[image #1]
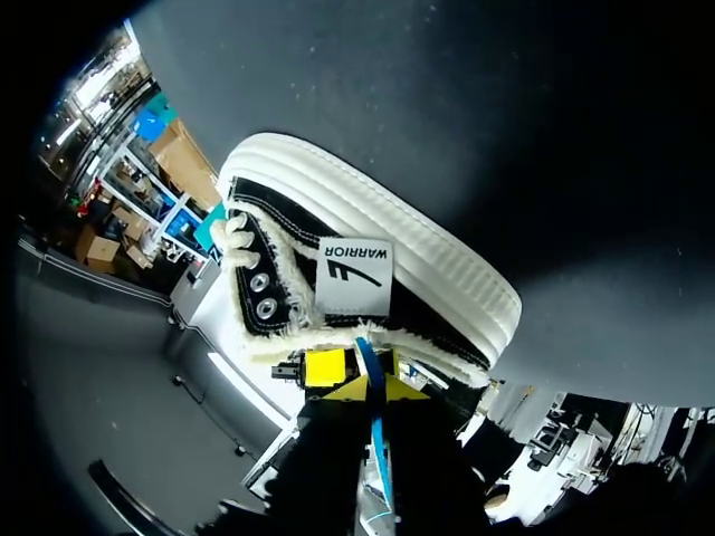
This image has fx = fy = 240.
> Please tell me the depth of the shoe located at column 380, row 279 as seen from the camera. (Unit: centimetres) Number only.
10.9
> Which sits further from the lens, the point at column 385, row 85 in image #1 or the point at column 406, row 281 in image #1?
point at column 406, row 281 in image #1
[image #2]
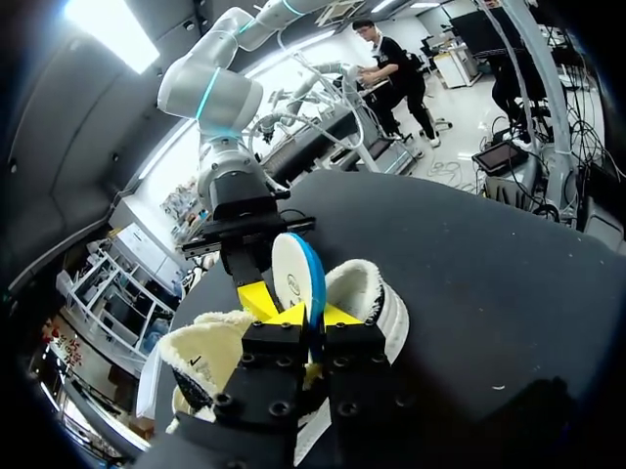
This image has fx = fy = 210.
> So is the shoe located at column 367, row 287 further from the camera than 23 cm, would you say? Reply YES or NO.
NO
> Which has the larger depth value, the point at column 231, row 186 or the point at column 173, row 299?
point at column 173, row 299
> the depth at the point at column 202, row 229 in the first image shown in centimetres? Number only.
44.4
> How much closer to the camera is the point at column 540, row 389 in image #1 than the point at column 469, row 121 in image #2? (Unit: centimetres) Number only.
133.9
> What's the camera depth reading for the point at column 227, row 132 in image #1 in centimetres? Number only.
17.2
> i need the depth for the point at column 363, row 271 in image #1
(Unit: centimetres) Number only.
10.9
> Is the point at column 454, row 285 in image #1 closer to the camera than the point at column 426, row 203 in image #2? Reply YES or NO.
YES
